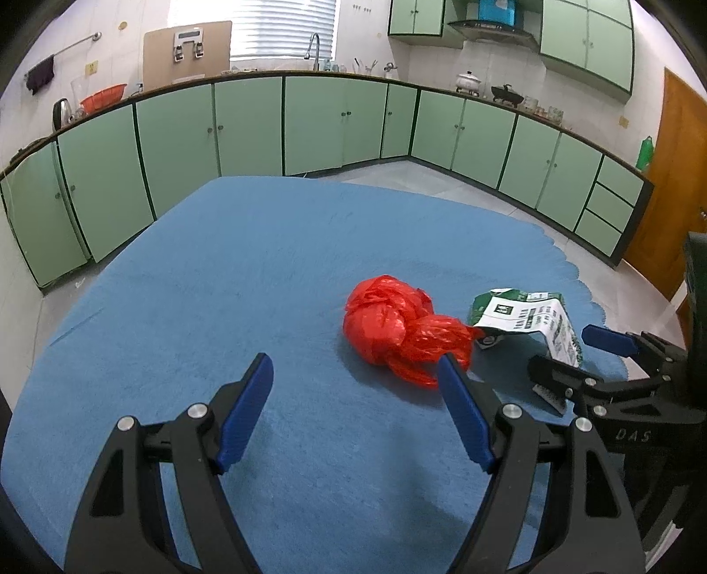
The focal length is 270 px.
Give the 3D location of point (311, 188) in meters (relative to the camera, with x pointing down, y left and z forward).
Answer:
(-0.146, 0.064, 0.369)

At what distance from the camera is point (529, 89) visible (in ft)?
5.10

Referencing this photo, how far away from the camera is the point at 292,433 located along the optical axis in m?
0.13

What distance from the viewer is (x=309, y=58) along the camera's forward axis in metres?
1.51

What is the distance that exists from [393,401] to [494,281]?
165 mm

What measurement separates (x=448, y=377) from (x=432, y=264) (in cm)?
17.1

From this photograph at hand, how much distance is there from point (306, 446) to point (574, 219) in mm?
2229

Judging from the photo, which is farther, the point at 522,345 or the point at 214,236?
the point at 214,236

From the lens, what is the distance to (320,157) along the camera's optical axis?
5.632ft

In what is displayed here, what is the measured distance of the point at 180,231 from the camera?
275 mm

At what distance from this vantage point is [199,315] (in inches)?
7.40

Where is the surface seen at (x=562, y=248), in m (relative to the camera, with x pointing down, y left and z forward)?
(-0.279, -1.386, 1.430)

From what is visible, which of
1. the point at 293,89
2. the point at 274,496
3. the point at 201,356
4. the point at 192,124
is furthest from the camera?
the point at 293,89

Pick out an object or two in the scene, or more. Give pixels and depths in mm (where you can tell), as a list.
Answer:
- brown door (671, 186)
- crumpled red plastic bag (393, 329): 151 mm
- blue table cloth (248, 265): 236 mm

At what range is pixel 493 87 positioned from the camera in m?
1.57

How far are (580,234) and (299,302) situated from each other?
2201 millimetres

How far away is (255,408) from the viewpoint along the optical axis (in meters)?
0.09

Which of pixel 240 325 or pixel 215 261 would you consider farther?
pixel 215 261
